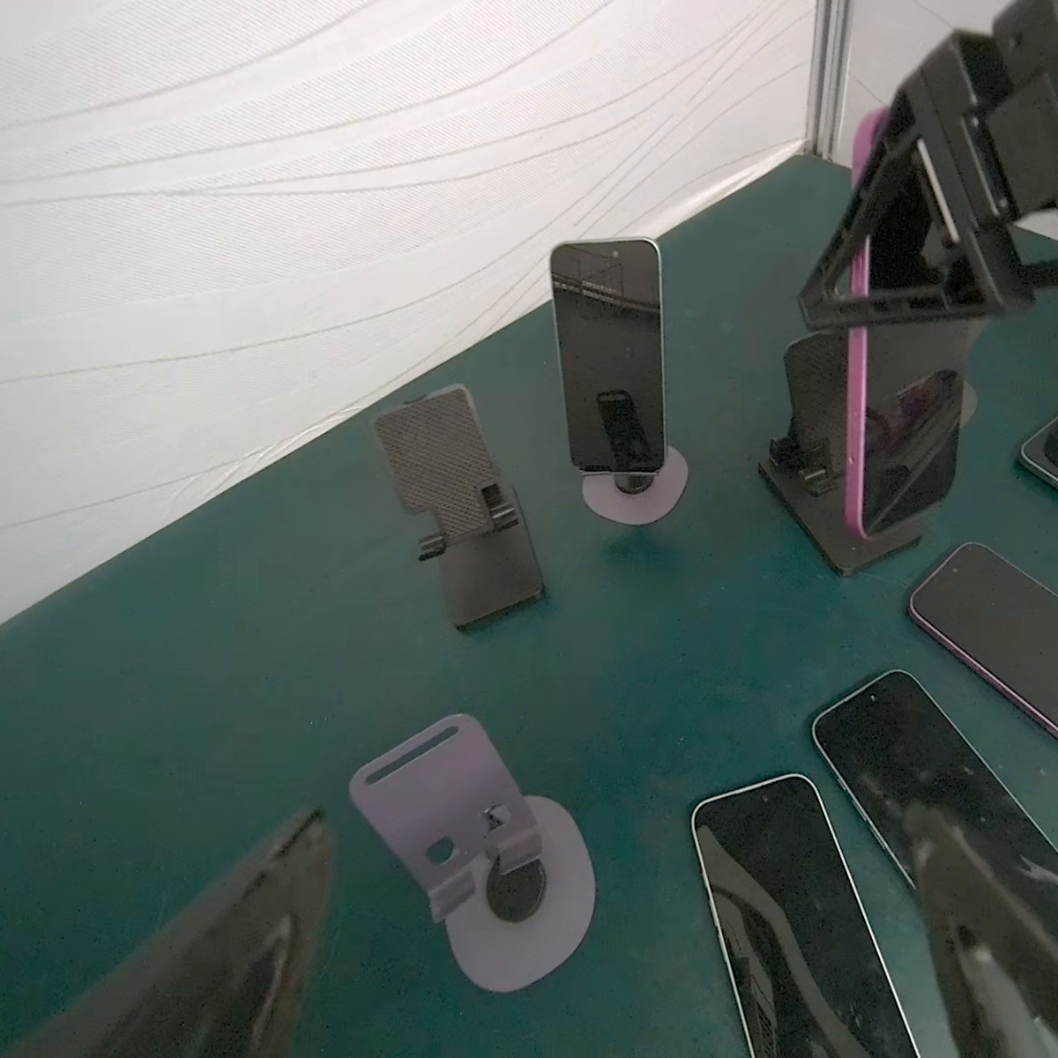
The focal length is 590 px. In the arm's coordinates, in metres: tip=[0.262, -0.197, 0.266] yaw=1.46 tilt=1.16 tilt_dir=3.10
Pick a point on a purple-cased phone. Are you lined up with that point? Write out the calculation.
Purple-cased phone: at (905, 456)
Going straight down, the gripper lands at: (694, 970)
Offset right in the picture ≈ 0.110 m
Offset up in the picture ≈ 0.149 m
Picture right, in the arm's axes = (cos(yaw), sin(yaw)) = (cos(1.46), sin(1.46)) = (0.111, 0.994)
Picture up, in the arm's axes = (-sin(yaw), cos(yaw)) = (-0.994, 0.111)
Move = offset right × picture right + offset up × picture up = 0.110 × (0.111, 0.994) + 0.149 × (-0.994, 0.111) = (-0.136, 0.126) m
Goal = tip + move = (0.262, -0.197) + (-0.136, 0.126) = (0.126, -0.071) m
Length of the move = √((-0.136)² + 0.126²) = 0.185 m
Lined up (within 0.02 m)? 0.185 ≥ 0.02, so no
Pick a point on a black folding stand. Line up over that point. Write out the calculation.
Black folding stand: at (813, 404)
Going straight down, the gripper lands at: (694, 970)
Offset right in the picture ≈ 0.105 m
Offset up in the picture ≈ 0.262 m
Picture right, in the arm's axes = (cos(yaw), sin(yaw)) = (cos(1.46), sin(1.46)) = (0.111, 0.994)
Picture up, in the arm's axes = (-sin(yaw), cos(yaw)) = (-0.994, 0.111)
Move = offset right × picture right + offset up × picture up = 0.105 × (0.111, 0.994) + 0.262 × (-0.994, 0.111) = (-0.249, 0.133) m
Goal = tip + move = (0.262, -0.197) + (-0.249, 0.133) = (0.013, -0.064) m
Length of the move = √((-0.249)² + 0.133²) = 0.282 m
Already lined up (within 0.02 m)? 0.282 ≥ 0.02, so no
